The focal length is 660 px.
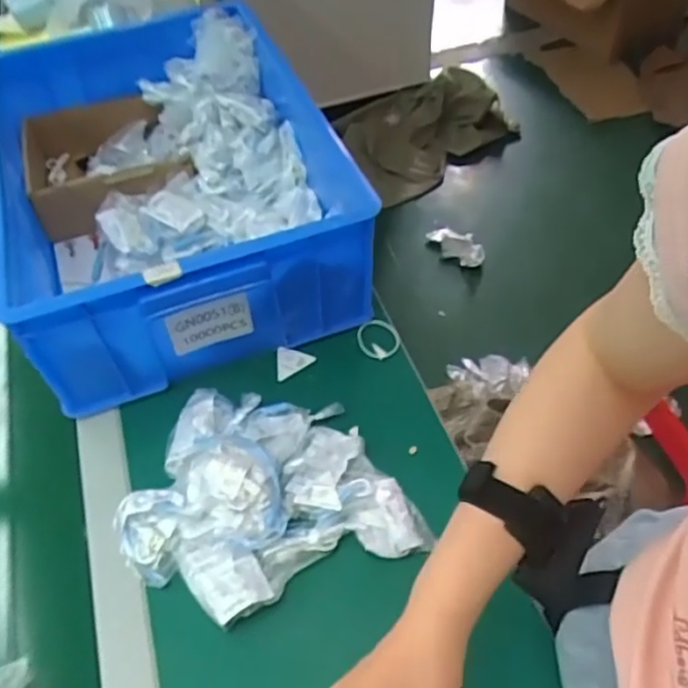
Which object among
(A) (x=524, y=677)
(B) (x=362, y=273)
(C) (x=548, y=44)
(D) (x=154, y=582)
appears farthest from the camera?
(C) (x=548, y=44)

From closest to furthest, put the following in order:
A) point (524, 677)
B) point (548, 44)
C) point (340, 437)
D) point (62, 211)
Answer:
point (524, 677)
point (340, 437)
point (62, 211)
point (548, 44)

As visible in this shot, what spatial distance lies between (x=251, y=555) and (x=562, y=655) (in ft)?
0.802

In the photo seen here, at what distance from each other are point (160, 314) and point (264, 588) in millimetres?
245

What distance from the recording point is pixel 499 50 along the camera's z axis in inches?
102.14

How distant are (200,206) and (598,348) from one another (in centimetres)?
49.9

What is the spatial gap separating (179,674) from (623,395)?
0.394 meters

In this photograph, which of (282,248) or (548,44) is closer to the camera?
(282,248)

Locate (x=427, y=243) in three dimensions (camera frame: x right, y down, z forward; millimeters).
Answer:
(230, -277, 1819)

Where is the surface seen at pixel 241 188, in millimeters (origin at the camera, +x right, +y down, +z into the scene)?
(-119, -181, 759)

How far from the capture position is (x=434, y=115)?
2.130 m

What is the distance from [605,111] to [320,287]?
2274 millimetres

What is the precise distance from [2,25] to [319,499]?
891 millimetres

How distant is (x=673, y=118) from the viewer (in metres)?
2.481

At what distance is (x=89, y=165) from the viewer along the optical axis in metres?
0.827

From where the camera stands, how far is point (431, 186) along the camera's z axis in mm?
1951

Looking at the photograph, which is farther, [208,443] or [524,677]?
[208,443]

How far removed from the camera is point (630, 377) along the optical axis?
38.3cm

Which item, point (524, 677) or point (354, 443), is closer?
point (524, 677)

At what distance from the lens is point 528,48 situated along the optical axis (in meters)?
2.565

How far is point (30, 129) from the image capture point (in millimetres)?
829

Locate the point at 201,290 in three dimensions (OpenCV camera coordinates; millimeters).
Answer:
(-124, -46, 569)

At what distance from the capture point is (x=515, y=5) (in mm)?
2564
